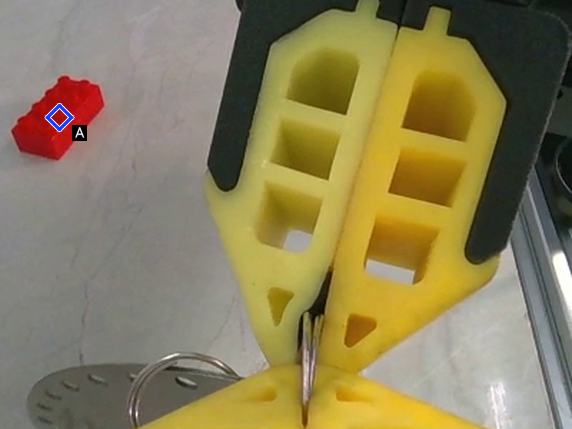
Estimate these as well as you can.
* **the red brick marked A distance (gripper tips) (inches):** 13.5
